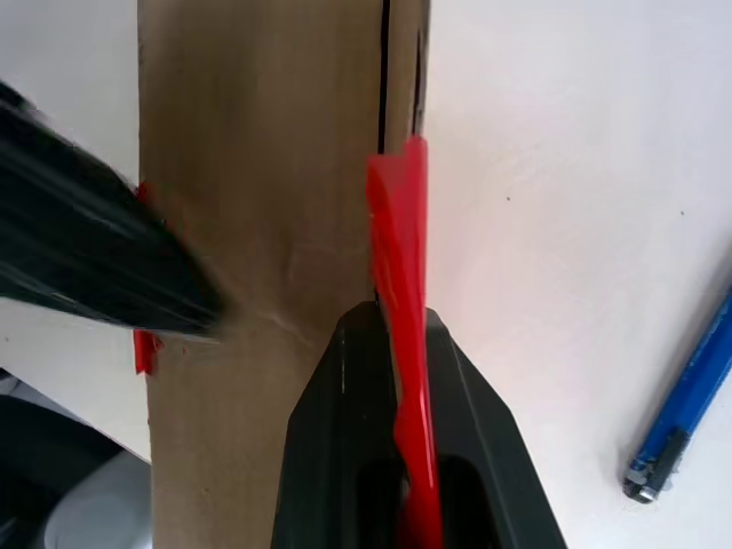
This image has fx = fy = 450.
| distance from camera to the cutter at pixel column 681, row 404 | 16.6 centimetres. |
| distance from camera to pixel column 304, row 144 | 10.5 centimetres. |
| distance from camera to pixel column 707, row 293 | 17.2 centimetres. |
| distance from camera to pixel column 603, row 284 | 17.7 centimetres. |
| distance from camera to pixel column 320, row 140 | 10.4 centimetres. |
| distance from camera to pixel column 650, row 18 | 17.3 centimetres. |
